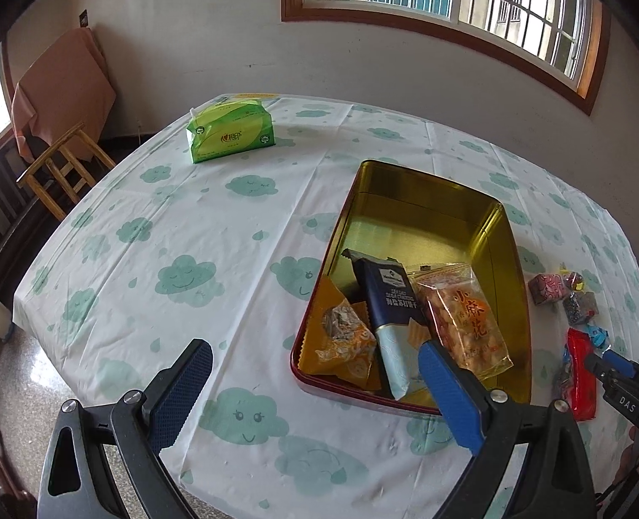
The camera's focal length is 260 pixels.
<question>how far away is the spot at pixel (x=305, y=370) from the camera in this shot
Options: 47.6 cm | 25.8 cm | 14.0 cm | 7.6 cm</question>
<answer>14.0 cm</answer>
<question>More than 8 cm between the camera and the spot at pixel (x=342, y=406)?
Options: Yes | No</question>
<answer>Yes</answer>
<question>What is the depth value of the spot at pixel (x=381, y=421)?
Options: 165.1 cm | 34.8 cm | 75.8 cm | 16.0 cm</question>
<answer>16.0 cm</answer>
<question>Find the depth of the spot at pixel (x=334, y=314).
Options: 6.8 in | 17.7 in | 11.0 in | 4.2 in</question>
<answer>6.8 in</answer>
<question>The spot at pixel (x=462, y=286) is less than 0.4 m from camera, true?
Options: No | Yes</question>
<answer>Yes</answer>
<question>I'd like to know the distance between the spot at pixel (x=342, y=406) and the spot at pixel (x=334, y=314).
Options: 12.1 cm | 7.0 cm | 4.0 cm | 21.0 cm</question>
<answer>7.0 cm</answer>
